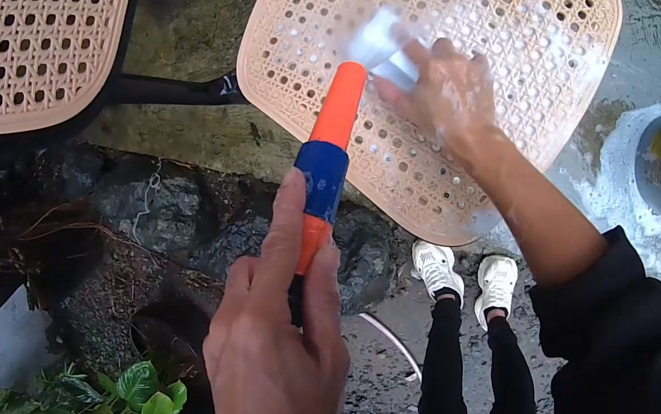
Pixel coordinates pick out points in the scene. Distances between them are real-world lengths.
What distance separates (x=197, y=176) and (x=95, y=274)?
944 mm

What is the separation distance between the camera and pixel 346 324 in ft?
3.624

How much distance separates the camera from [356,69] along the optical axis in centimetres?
21.8

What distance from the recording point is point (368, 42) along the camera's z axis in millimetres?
310

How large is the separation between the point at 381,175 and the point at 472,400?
3.709 feet

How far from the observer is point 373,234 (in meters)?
0.796

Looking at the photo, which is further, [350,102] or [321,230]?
[350,102]

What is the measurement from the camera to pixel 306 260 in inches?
6.65

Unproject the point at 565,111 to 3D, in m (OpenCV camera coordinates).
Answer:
(0.240, -0.107, 0.290)

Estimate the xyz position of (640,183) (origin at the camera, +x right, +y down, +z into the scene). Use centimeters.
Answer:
(75.7, -8.6, 59.7)

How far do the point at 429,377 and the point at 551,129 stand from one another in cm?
58.2

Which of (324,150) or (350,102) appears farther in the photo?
(350,102)

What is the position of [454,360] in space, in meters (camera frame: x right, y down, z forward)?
(0.277, 0.340, 0.685)

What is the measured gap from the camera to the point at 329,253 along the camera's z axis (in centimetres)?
17.0

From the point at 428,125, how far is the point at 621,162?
712mm

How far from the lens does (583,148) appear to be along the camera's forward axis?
64.9 centimetres

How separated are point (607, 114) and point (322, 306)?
33.10 inches

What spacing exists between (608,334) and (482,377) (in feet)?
3.526

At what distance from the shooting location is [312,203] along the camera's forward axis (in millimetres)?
178

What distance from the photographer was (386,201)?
36.2 centimetres
